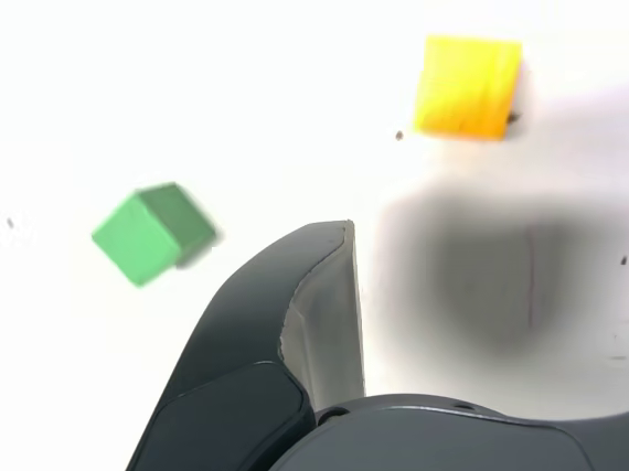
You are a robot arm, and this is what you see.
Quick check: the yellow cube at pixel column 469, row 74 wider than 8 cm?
no

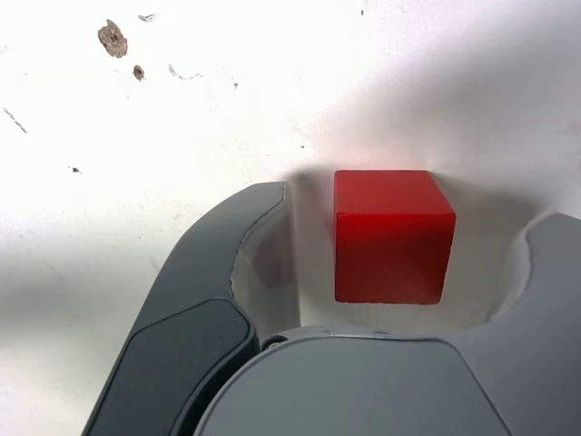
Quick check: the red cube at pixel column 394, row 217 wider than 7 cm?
no

